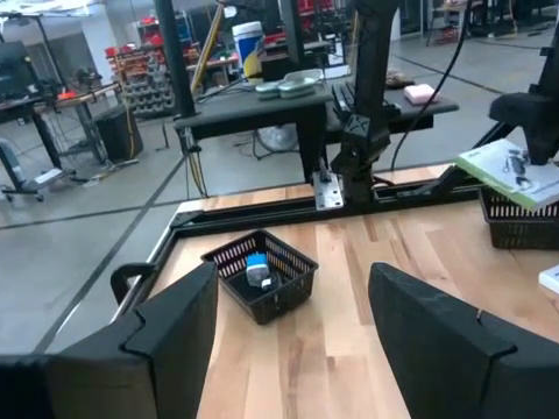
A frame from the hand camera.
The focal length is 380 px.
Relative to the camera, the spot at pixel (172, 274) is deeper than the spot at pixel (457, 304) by 58.3 centimeters.
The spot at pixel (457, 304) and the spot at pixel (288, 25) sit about 115.5 centimeters from each other.
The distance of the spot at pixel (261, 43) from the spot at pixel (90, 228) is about 240.0 centimeters.
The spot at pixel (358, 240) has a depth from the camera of 65.9 centimeters.
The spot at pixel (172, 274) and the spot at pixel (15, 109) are 372.9 centimeters apart.
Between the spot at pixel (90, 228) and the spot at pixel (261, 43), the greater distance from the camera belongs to the spot at pixel (90, 228).
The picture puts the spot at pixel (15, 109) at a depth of 340.6 centimeters.
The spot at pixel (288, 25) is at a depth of 109.3 centimeters.
